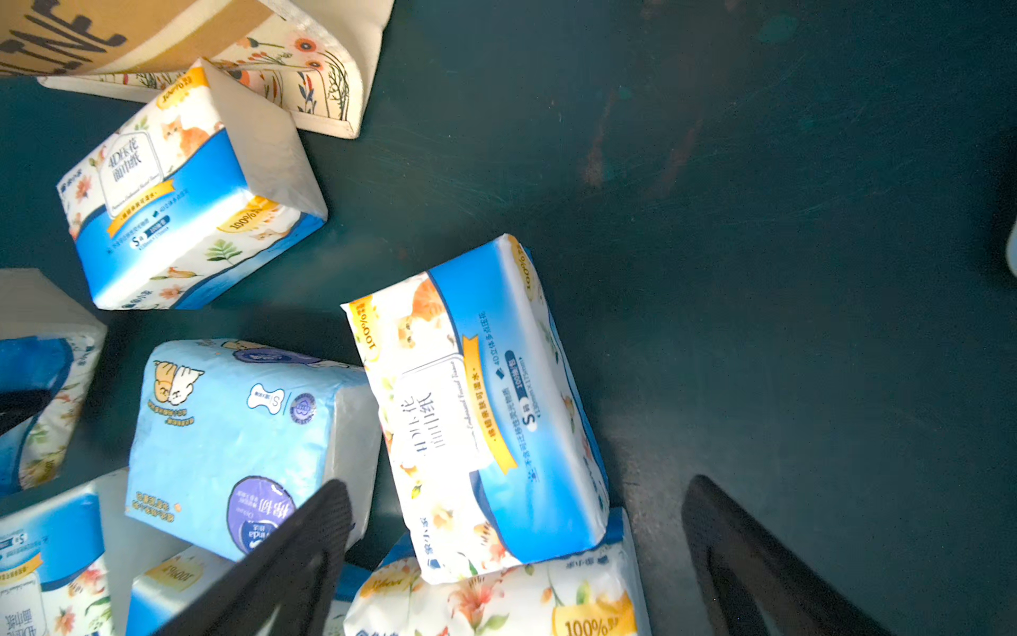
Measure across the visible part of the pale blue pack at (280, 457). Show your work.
True span ≈ 14.0 cm
Opposite edges: (136, 433), (375, 473)
Apparent span = √((375 − 136)² + (473 − 433)²) = 242 px
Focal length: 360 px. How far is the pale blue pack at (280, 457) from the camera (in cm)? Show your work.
Depth = focal length × true span ÷ apparent span = 360 × 14.0 ÷ 242 = 20.8 cm
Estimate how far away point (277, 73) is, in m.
0.243
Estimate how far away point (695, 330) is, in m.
0.204
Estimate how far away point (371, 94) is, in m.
0.262
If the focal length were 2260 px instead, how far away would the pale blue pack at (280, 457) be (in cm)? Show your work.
Depth = focal length × true span ÷ apparent span = 2260 × 14.0 ÷ 242 = 130.7 cm
